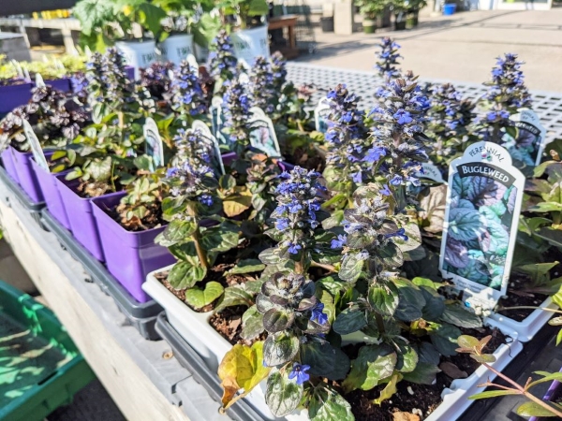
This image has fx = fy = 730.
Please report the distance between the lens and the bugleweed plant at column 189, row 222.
54.0 centimetres
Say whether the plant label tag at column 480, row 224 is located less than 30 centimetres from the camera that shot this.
Nope
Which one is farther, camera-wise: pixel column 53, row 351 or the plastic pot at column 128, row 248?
Pixel column 53, row 351
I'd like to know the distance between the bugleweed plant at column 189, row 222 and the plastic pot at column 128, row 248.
6.7 centimetres
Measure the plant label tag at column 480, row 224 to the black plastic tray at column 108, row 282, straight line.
31.8 centimetres
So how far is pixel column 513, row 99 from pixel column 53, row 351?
56.0 centimetres
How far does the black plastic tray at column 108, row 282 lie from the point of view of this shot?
63.1 centimetres
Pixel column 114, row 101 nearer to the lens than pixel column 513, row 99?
Nope
